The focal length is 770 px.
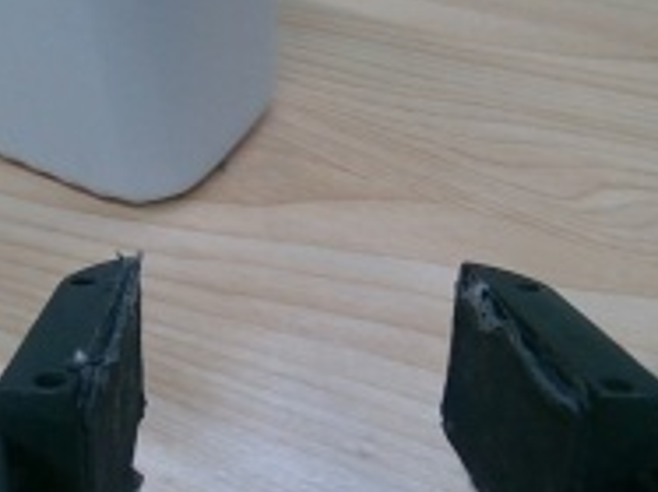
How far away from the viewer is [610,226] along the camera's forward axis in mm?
208

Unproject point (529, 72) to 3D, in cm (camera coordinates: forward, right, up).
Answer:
(25.4, 6.2, 5.4)

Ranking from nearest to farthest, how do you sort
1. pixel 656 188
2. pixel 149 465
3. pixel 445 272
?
pixel 149 465 → pixel 445 272 → pixel 656 188

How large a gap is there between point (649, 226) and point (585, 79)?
64 mm

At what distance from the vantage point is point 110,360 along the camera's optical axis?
0.081 meters

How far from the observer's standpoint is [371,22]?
27.0 centimetres

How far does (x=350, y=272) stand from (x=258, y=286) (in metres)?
0.023

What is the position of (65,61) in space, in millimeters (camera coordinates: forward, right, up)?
(170, -60, 42)

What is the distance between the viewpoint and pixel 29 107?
0.187 metres

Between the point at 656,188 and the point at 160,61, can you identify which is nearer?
the point at 160,61

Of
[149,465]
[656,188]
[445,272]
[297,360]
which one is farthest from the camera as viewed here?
[656,188]

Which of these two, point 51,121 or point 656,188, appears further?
point 656,188

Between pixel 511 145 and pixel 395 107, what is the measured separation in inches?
1.42

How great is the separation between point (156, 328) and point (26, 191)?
63mm

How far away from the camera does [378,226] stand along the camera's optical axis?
20.3cm

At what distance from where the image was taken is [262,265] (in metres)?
0.191

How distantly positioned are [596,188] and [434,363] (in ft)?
0.252

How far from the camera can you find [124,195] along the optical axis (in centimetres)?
19.7

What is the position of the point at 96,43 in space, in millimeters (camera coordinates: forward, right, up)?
(164, -51, 44)

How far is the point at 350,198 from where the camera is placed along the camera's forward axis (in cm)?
20.9

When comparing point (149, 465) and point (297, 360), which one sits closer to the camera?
point (149, 465)

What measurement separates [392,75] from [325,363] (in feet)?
0.370

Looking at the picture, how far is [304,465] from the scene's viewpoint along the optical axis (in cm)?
15.4
